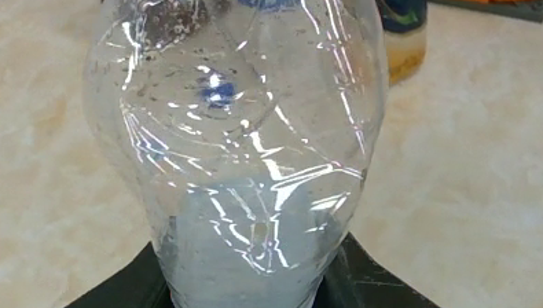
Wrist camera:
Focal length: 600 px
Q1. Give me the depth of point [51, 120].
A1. 49.8 cm

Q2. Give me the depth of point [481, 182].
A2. 41.0 cm

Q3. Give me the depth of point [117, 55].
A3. 9.4 cm

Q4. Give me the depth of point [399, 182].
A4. 41.8 cm

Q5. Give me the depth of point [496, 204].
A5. 39.7 cm

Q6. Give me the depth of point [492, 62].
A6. 49.0 cm

